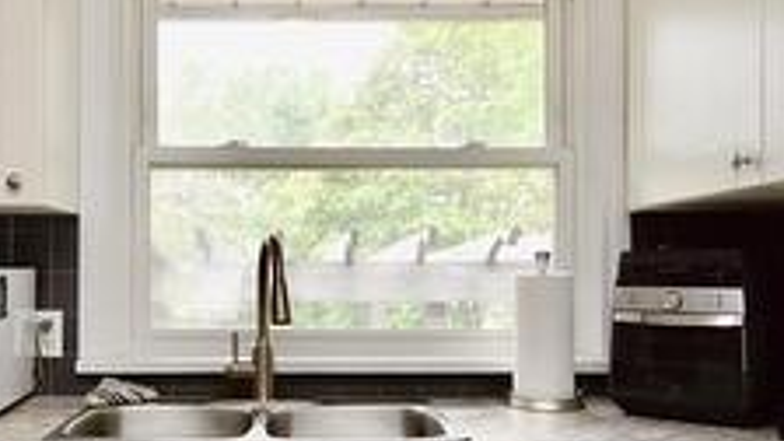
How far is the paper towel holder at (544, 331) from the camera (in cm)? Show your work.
Opposite edges: (544, 251), (544, 411)
True span ~ 35.8 cm
Span in the image = 411 - 251 = 160 px
Focal length ~ 920 px
Distance from the camera = focal length * true span / span in the image = 920 * 35.8 / 160 = 205.8 cm
